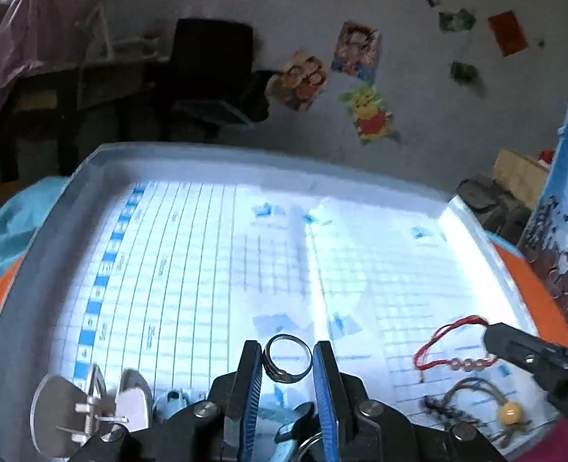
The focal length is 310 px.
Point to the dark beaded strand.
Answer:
(443, 411)

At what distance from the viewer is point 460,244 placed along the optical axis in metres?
0.269

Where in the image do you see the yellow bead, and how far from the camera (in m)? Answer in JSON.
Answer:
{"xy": [511, 413], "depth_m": 0.130}

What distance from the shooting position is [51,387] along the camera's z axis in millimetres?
81

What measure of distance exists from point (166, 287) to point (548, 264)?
1.129 m

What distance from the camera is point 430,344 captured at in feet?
0.598

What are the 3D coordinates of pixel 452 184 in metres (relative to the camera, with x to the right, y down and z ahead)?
(1.262, -0.386, 2.085)

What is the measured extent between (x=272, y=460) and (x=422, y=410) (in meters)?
0.100

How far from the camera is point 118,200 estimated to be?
0.226 meters

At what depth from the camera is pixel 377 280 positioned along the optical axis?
21.8 cm

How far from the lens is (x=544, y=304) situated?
263 mm

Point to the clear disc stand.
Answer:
[58, 417]

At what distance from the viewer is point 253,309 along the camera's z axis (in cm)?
17.7

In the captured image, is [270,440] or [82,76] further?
[82,76]

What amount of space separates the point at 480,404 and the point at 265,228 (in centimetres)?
20.2

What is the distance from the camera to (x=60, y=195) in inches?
6.95

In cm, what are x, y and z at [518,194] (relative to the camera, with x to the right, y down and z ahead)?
(106.1, -20.9, 111.0)

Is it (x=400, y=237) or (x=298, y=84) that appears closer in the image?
(x=400, y=237)

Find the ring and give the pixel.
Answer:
(288, 363)

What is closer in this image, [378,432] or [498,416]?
[378,432]

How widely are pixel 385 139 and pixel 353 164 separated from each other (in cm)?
28.5
